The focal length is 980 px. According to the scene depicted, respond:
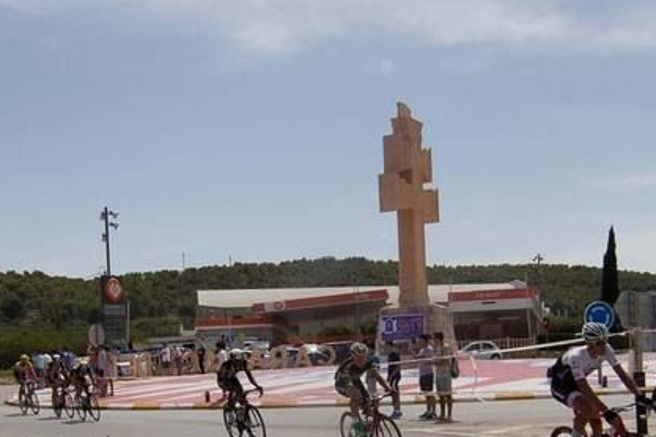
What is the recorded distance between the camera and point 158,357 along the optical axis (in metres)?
52.9

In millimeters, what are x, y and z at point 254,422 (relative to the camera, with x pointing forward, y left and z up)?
(16177, 1207, -3352)

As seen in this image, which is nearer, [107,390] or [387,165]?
[107,390]

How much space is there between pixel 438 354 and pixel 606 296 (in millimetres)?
41547

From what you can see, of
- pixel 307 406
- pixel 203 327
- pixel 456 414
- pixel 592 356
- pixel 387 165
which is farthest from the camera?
pixel 203 327

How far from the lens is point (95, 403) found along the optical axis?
84.2 feet

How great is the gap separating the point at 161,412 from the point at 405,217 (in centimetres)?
1833

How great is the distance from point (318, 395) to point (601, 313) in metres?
13.6

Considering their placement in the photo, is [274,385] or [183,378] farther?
[183,378]

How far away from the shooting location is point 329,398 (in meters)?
27.1

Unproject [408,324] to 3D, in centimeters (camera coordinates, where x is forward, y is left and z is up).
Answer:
(4075, -336, -445)

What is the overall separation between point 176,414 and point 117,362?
28467mm

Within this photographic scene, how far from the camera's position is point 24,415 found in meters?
27.9

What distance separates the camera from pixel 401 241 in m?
42.8

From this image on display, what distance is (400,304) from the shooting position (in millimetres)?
41961

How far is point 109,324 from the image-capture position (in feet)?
185

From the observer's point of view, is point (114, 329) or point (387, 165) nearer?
point (387, 165)

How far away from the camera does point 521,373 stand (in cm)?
3389

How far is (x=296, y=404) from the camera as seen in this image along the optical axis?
2571 centimetres

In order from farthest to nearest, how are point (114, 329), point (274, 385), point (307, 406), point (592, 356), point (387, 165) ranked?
point (114, 329)
point (387, 165)
point (274, 385)
point (307, 406)
point (592, 356)

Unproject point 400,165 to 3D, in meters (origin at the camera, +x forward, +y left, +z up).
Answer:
(42.38, -3.14, 2.28)

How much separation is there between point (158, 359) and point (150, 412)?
85.5 ft

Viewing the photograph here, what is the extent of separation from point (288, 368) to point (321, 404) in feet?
80.0
